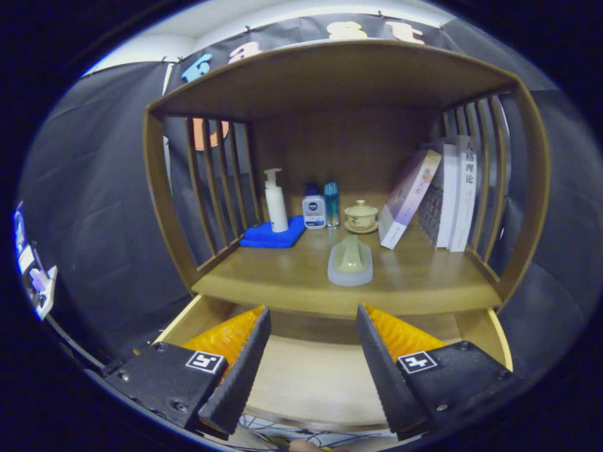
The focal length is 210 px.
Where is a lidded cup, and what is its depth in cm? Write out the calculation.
Location: (360, 216)
Endpoints: (344, 217), (376, 217)
Size in the image = 376 - 344 = 32 px
Actual size ≈ 7.6 cm
Distance = focal length * actual size / size in the image = 210 * 7.6 / 32 = 49.9 cm
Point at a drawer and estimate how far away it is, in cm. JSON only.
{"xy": [315, 376], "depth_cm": 25.1}
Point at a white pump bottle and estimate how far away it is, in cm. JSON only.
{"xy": [276, 202], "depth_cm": 49.4}
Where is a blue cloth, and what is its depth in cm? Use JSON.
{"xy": [274, 237], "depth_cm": 46.8}
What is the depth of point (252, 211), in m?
0.571
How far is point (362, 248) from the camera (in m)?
0.329
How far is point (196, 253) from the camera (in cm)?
106.8
